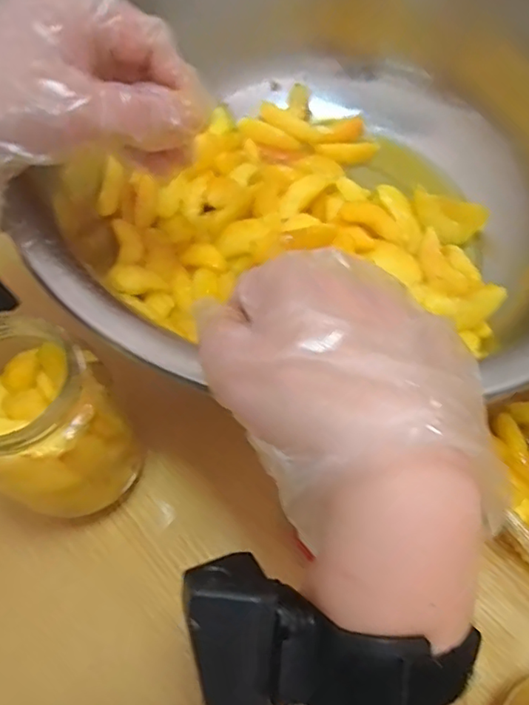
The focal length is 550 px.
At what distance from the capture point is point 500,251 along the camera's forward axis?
410 millimetres

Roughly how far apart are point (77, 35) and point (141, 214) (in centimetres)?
13.8

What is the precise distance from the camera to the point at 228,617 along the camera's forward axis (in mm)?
175

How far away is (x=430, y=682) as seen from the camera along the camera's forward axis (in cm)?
16.4

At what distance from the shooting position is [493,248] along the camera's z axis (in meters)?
0.415

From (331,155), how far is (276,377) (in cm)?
31.8

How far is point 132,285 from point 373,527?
0.234m

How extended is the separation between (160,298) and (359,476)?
0.229 m

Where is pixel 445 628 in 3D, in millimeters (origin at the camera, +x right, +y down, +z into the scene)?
(61, 93, 171)

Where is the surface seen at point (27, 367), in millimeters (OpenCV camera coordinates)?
(-124, 10, 297)

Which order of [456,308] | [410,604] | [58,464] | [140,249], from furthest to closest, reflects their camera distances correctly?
1. [140,249]
2. [456,308]
3. [58,464]
4. [410,604]

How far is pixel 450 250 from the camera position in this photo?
40.2 centimetres

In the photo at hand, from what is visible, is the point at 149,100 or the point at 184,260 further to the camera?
the point at 184,260

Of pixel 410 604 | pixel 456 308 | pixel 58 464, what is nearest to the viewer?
pixel 410 604

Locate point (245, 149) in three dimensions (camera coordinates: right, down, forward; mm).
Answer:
(-14, -150, 459)

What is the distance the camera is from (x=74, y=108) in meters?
0.270

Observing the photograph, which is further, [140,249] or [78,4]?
[140,249]

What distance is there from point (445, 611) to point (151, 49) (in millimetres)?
282

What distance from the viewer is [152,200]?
41.6 centimetres

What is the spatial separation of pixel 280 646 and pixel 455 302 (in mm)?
239

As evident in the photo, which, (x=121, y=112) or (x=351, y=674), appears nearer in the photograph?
(x=351, y=674)

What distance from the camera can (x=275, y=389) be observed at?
192mm

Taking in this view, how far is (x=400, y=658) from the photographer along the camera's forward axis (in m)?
0.161
